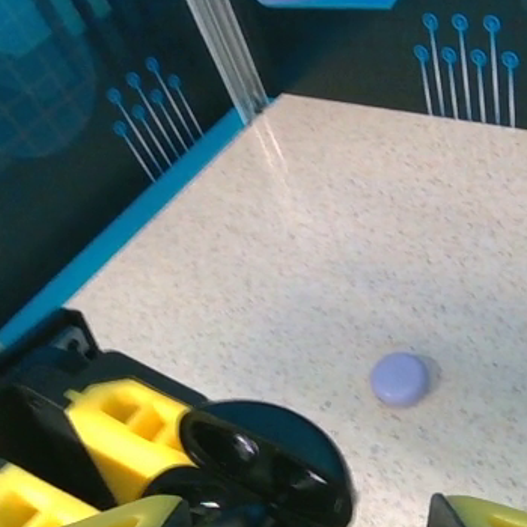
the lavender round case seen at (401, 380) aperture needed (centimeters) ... 5
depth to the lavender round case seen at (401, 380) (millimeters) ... 499
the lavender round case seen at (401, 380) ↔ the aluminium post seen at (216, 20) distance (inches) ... 24
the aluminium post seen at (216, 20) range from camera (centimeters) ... 84
